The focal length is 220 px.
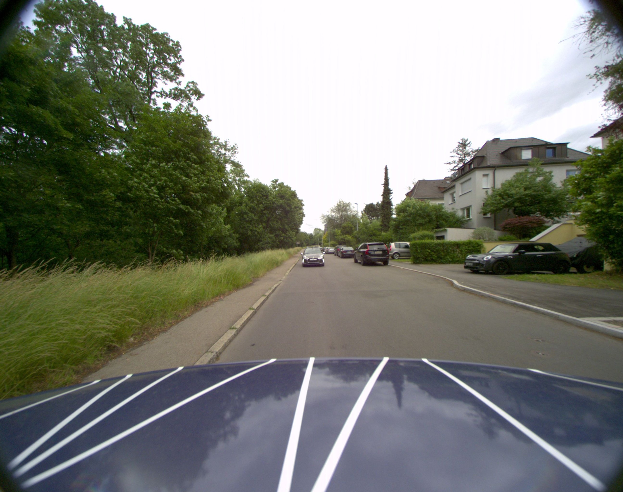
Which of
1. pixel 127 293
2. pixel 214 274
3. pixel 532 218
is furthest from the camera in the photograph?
pixel 532 218

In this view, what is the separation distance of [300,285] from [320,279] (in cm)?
200

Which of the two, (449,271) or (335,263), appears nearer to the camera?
(449,271)

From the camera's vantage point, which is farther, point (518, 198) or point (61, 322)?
point (518, 198)

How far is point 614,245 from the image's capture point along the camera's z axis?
6.82 metres

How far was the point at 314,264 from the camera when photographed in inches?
667

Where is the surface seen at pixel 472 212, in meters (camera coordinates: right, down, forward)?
(16.80, -3.74, 23.02)

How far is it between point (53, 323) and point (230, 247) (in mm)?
27823

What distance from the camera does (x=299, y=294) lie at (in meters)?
7.63

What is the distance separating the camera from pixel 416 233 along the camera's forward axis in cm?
1874

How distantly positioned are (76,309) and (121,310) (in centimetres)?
52

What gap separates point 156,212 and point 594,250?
2019cm

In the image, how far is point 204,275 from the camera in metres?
7.00

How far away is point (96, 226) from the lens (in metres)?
10.6

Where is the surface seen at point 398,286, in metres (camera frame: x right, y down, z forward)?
(3.33, 1.48, 8.53)

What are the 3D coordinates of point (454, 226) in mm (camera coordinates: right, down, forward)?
(14625, -2287, 22536)

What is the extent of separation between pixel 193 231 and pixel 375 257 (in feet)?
40.0

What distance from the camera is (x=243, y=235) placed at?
36.4 m

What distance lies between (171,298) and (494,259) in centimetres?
1200

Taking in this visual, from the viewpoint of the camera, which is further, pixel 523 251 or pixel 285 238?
pixel 285 238

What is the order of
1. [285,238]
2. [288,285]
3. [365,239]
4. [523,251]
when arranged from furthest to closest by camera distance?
1. [365,239]
2. [285,238]
3. [523,251]
4. [288,285]

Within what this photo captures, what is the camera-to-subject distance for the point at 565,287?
679 cm

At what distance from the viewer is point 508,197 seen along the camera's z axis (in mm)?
18769
